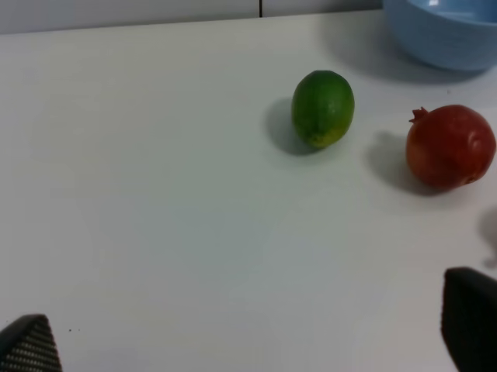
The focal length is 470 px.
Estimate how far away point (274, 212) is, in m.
0.433
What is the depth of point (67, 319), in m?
0.369
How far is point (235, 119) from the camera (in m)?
0.517
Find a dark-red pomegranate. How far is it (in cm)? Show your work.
Location: (450, 146)
Endpoints: (446, 105), (455, 188)
Size in pixels = √((455 − 446)² + (188 − 105)²) = 83 px
Real size ≈ 7.3 cm
Depth = focal length × real size / size in pixels = 470 × 7.3 / 83 = 41.3 cm
